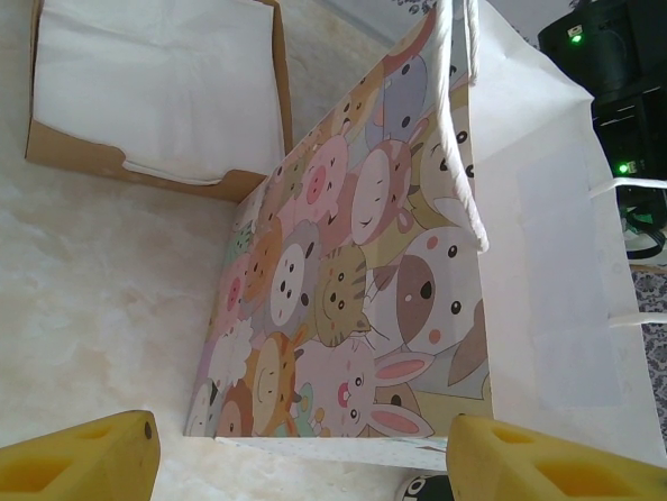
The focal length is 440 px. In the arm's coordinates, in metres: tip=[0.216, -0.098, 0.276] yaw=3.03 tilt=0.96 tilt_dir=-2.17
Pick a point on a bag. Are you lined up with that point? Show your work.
Bag: at (398, 258)
Going straight down, the gripper lands at: (85, 434)
Gap right in the picture ~ 0.072 m
Gap up in the picture ~ 0.069 m
Picture right, in the arm's axes = (cos(yaw), sin(yaw)) = (cos(3.03), sin(3.03)) = (-0.994, 0.111)
Picture up, in the arm's axes = (-sin(yaw), cos(yaw)) = (-0.111, -0.994)
Move = gap right * picture right + gap up * picture up = 0.072 * (-0.994, 0.111) + 0.069 * (-0.111, -0.994) = (-0.079, -0.061) m
Goal = tip + move = (0.216, -0.098) + (-0.079, -0.061) = (0.137, -0.159) m
Length of the move = sqrt((-0.079)**2 + (-0.061)**2) = 0.100 m
Lined up (within 0.02 m)? 0.100 >= 0.02, so no
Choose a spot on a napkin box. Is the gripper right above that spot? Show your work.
Napkin box: at (163, 91)
Going straight down, the gripper lands at: (85, 434)
Gap right in the picture ~ 0.008 m
Gap up in the picture ~ 0.263 m
Picture right, in the arm's axes = (cos(yaw), sin(yaw)) = (cos(3.03), sin(3.03)) = (-0.994, 0.111)
Picture up, in the arm's axes = (-sin(yaw), cos(yaw)) = (-0.111, -0.994)
Move = gap right * picture right + gap up * picture up = 0.008 * (-0.994, 0.111) + 0.263 * (-0.111, -0.994) = (-0.037, -0.261) m
Goal = tip + move = (0.216, -0.098) + (-0.037, -0.261) = (0.179, -0.359) m
Length of the move = sqrt((-0.037)**2 + (-0.261)**2) = 0.264 m
Lined up (within 0.02 m)? 0.264 >= 0.02, so no
